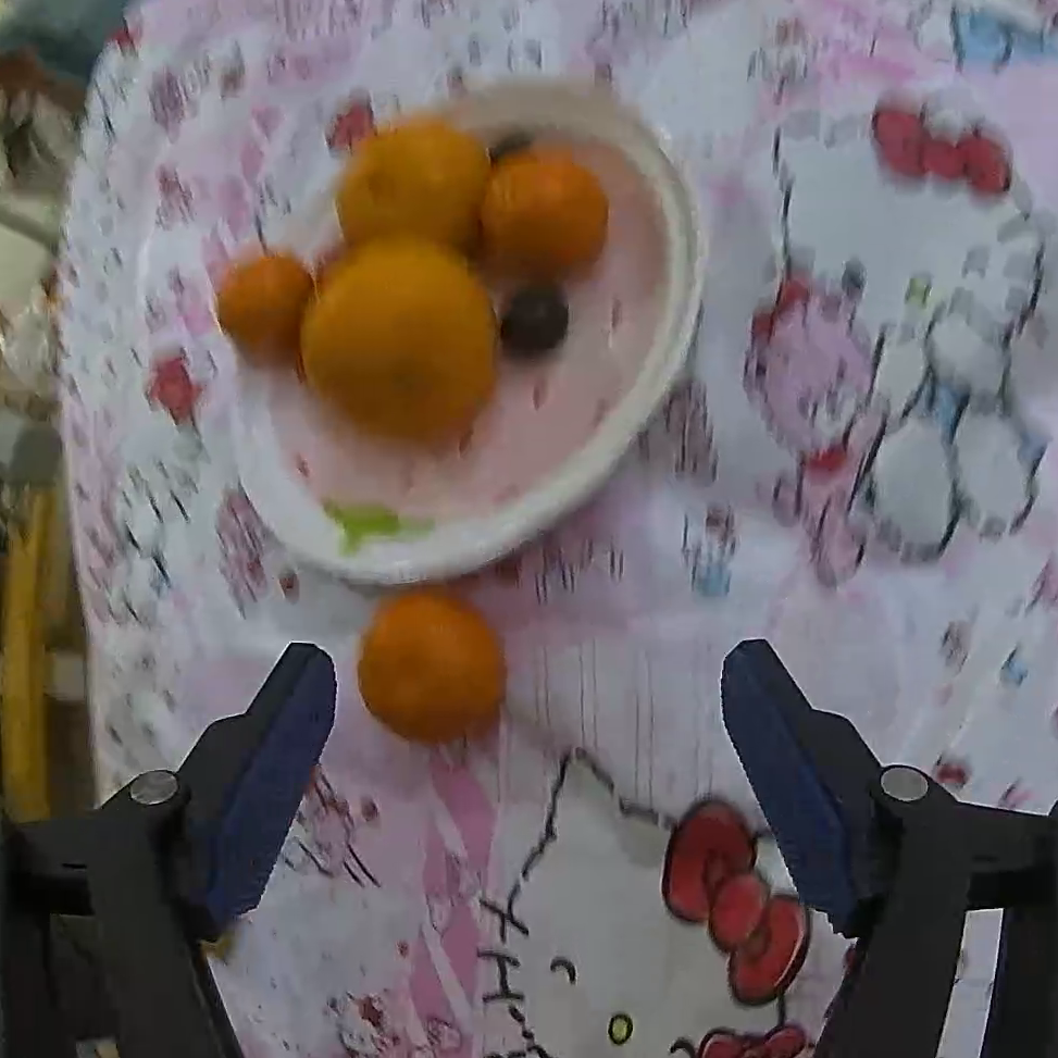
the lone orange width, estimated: 1.8 in.
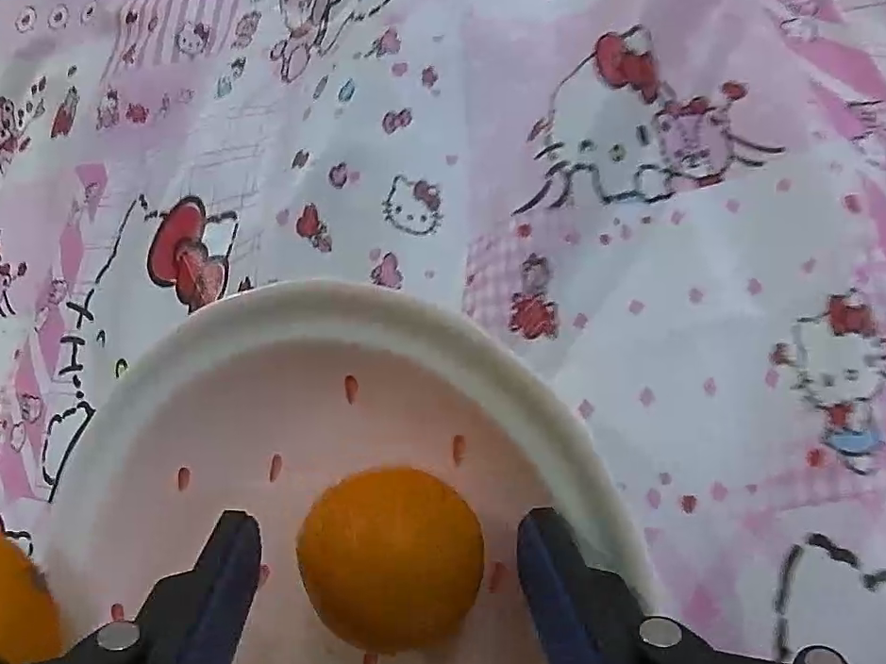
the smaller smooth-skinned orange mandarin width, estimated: 1.6 in.
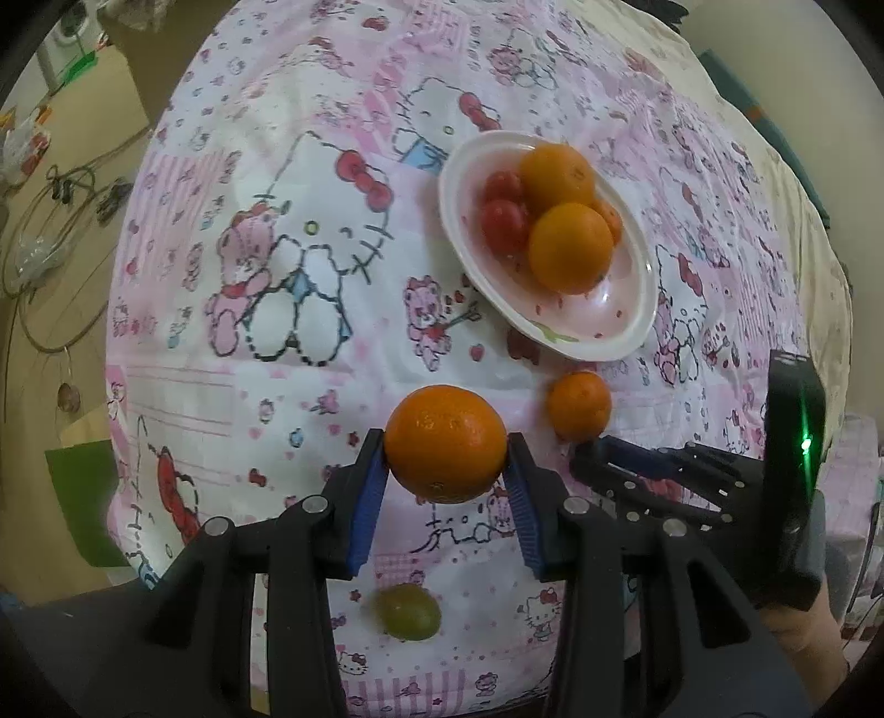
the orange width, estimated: 1.6 in.
